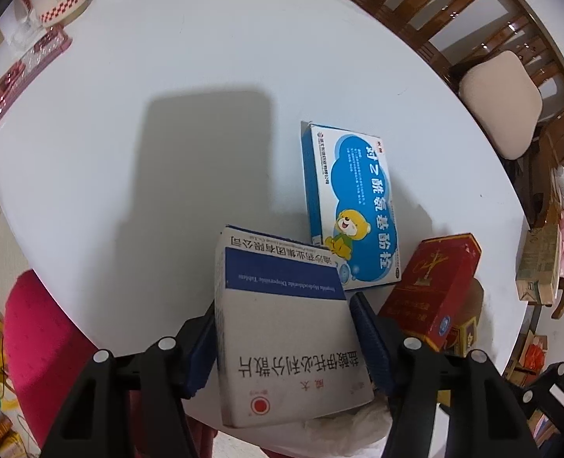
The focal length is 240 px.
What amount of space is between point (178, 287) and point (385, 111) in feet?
0.750

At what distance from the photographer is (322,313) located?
0.095 metres

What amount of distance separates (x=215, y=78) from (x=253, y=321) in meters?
0.175

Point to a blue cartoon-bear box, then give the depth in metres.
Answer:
[351, 203], 0.149 metres

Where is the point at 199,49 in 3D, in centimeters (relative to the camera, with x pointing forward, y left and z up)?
(15.6, 7.3, 15.6)

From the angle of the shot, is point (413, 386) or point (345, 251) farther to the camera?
point (345, 251)

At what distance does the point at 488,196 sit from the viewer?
0.234 metres

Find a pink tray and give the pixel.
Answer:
[21, 74]

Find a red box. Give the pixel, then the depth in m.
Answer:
(429,285), 0.142 m

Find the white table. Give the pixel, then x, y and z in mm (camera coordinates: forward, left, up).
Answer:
(135,167), at (137, 100, 42)

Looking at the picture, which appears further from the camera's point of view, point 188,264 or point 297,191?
point 297,191

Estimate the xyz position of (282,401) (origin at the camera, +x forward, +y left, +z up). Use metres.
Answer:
(0.063, 0.000, -0.056)

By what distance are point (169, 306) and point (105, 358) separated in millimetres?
77

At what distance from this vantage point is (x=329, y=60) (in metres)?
0.187

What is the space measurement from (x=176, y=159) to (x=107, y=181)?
5.3cm

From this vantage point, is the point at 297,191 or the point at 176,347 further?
the point at 297,191

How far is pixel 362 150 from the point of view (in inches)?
6.24

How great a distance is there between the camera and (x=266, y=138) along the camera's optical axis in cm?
16.2

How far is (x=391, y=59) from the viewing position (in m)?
0.214

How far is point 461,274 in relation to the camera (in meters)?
0.128

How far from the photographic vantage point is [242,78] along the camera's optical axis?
163 mm
